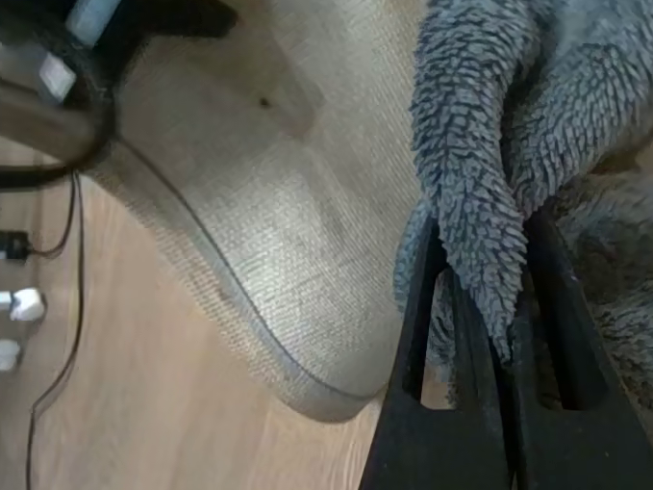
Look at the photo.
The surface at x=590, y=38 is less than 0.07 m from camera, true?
No
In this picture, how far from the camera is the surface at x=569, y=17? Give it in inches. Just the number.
4.5
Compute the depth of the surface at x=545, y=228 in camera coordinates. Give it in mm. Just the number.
110
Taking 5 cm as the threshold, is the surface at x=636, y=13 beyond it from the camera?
Yes
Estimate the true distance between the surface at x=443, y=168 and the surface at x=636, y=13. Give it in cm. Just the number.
5.0
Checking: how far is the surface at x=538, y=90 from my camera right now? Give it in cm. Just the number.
11.5
